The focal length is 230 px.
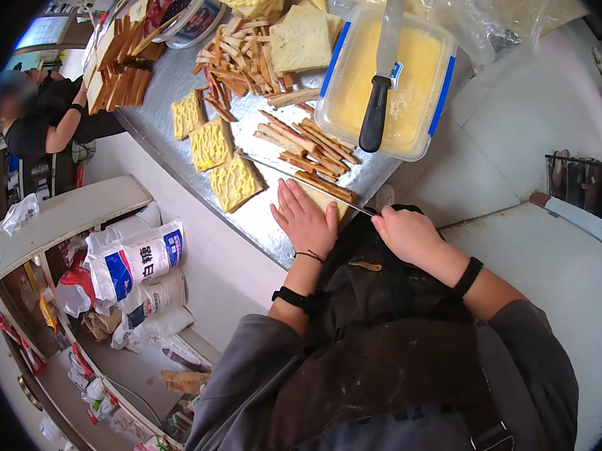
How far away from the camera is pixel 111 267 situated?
3.335ft

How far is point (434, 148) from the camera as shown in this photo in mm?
986

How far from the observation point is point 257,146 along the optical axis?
46.2cm

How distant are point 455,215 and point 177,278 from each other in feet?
6.731

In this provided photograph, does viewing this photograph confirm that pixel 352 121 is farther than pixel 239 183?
No

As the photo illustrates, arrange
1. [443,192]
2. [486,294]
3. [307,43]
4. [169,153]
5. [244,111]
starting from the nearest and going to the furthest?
[486,294]
[307,43]
[244,111]
[169,153]
[443,192]

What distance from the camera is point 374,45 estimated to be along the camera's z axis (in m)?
0.257

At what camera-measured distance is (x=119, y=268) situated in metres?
1.070

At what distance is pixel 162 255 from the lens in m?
1.426

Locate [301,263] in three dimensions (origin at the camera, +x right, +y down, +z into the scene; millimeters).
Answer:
(1, 68, 410)

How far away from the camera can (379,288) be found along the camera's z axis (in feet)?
1.102

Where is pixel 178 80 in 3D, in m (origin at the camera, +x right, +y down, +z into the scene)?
(-0.328, -0.380, 0.455)

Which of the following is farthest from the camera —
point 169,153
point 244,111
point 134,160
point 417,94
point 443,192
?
point 134,160

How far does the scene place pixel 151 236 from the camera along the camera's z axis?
1346 millimetres

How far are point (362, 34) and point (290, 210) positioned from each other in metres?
0.336

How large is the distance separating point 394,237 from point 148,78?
2.530 ft

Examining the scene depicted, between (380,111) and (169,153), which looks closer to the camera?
(380,111)

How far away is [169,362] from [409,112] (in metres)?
2.910

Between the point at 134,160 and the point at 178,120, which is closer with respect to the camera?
the point at 178,120

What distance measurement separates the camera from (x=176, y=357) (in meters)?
1.951

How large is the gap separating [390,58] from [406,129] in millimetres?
114

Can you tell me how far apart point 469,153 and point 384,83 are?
1033mm

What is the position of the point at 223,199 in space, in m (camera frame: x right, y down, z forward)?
(-0.169, -0.056, 0.486)
